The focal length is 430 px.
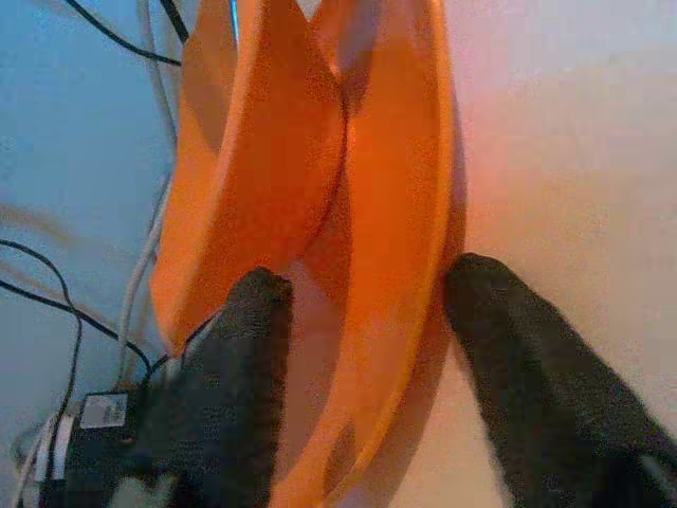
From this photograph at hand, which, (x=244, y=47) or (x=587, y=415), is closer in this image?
(x=587, y=415)

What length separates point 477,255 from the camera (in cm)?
9.9

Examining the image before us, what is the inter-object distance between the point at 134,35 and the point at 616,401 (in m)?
0.34

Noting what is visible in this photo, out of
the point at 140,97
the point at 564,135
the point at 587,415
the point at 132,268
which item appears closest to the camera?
the point at 587,415

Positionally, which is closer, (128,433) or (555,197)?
(555,197)

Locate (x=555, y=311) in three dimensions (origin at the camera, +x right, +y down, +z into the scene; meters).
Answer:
(0.039, 0.011, 0.079)

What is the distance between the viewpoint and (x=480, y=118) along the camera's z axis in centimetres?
10.2

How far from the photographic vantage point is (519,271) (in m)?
0.09

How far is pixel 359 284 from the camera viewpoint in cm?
14.6

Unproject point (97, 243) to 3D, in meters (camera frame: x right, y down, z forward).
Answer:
(-0.205, -0.008, 0.351)

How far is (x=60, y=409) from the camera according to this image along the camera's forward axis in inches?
14.76

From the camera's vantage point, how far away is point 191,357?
72 millimetres

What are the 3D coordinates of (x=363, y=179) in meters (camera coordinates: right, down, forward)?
(0.007, -0.026, 0.151)

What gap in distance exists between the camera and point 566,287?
82 mm

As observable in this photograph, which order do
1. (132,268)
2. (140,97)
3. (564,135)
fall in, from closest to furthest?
(564,135) < (140,97) < (132,268)

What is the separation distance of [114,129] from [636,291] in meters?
0.35

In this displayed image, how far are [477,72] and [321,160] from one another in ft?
0.21

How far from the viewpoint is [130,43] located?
29.4cm

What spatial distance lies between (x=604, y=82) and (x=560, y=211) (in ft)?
0.08

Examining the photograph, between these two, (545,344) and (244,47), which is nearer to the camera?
(545,344)

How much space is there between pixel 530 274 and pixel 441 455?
0.05m

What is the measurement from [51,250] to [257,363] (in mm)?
351

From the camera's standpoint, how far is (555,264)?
0.08 m
